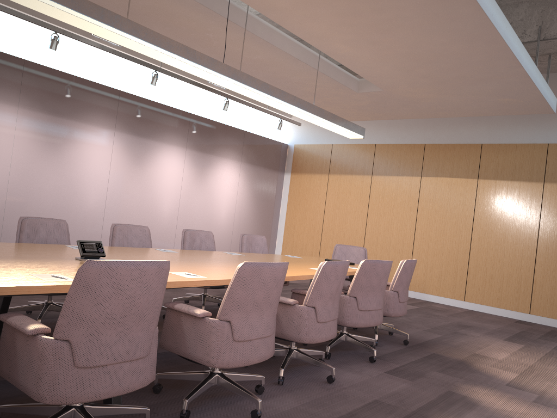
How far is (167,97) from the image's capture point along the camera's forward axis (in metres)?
9.25

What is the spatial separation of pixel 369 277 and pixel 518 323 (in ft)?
15.8

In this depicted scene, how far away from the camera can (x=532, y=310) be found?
812 cm

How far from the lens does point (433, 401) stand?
361 centimetres

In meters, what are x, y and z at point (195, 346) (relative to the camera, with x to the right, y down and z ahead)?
(-0.49, 0.81, 2.83)

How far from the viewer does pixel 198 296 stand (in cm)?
586

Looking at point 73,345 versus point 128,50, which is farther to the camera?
point 128,50

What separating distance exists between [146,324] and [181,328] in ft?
2.06

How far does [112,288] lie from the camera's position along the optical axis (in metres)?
2.11

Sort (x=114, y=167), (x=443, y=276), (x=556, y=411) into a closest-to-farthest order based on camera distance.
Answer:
(x=556, y=411) < (x=114, y=167) < (x=443, y=276)

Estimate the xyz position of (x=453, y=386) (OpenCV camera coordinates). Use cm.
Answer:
(147, 149, 405)

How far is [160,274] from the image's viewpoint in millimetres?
2305

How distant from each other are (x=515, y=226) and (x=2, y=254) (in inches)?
311

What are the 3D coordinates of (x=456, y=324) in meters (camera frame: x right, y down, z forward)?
(2.60, 1.68, 7.07)

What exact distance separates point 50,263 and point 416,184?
776 centimetres

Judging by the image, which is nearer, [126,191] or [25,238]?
[25,238]

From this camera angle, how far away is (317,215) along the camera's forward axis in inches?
433

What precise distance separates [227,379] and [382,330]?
339 cm

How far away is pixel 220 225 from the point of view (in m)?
10.2

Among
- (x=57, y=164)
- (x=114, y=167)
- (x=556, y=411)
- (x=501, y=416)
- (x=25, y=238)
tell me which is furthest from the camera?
(x=114, y=167)

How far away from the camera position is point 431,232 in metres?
9.32

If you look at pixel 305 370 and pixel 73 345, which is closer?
pixel 73 345

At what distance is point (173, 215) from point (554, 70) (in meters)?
7.17
